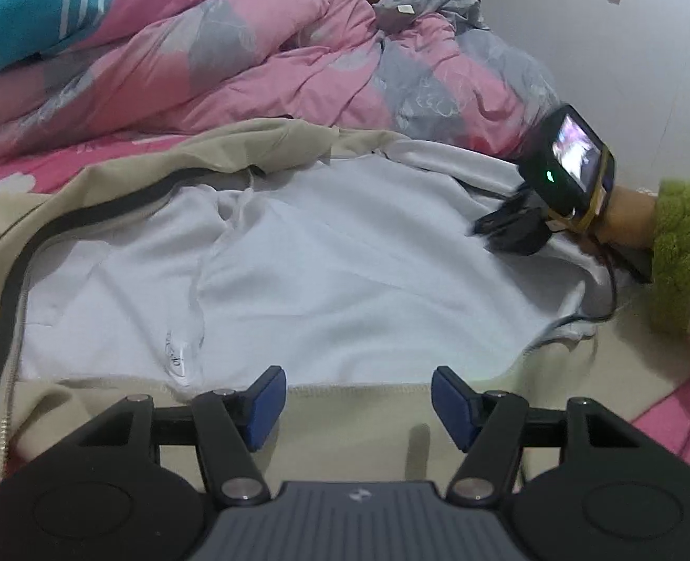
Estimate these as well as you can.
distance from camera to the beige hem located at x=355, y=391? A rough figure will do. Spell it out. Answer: twenty centimetres
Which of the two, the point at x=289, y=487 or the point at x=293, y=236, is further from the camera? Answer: the point at x=293, y=236
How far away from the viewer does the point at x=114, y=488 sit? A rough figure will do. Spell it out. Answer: five centimetres
